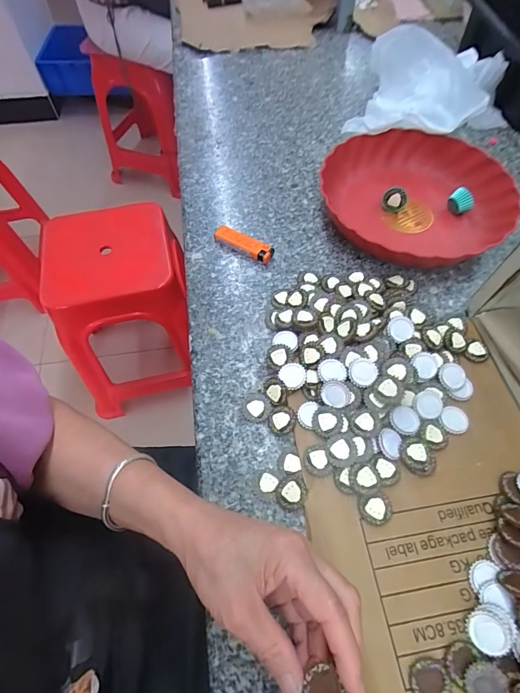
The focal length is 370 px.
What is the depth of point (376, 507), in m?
0.31
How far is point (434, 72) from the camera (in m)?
0.52
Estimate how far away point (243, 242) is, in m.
0.47
